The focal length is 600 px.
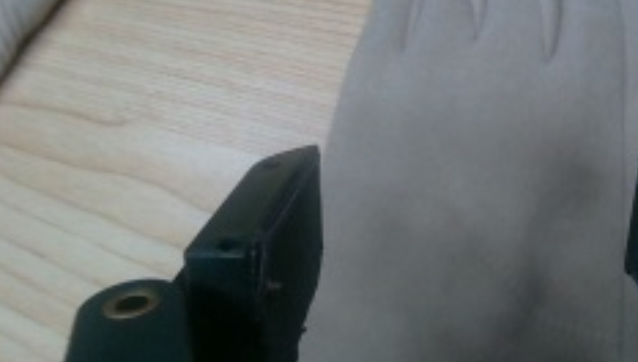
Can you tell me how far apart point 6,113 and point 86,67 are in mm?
27

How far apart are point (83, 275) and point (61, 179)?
33 mm

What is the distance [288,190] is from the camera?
0.085 meters

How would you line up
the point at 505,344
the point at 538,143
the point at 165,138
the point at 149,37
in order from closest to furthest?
1. the point at 505,344
2. the point at 538,143
3. the point at 165,138
4. the point at 149,37

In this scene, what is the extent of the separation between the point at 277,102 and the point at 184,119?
0.028 meters

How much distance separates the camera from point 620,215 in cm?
11.0

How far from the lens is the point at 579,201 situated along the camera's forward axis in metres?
0.115

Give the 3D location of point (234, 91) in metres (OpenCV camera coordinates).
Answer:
(-0.024, -0.027, 0.183)

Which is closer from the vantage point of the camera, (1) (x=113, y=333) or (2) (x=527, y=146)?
(1) (x=113, y=333)

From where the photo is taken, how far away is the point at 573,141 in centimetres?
12.4

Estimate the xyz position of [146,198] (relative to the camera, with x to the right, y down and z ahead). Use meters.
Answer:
(-0.046, 0.005, 0.172)

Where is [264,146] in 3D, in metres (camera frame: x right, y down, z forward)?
(-0.014, -0.010, 0.171)

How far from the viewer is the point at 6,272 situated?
6.79 inches

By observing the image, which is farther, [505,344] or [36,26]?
[36,26]

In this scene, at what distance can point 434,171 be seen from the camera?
13.2 centimetres

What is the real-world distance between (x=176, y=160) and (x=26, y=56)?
77 millimetres

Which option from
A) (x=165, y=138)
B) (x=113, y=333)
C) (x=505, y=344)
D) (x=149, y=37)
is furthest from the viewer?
(x=149, y=37)

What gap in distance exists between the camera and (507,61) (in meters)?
0.147

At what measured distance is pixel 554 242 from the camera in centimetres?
11.0

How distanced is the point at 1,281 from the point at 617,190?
156mm

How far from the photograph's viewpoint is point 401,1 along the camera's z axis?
0.585 feet

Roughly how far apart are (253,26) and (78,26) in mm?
63

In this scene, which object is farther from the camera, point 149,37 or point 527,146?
point 149,37
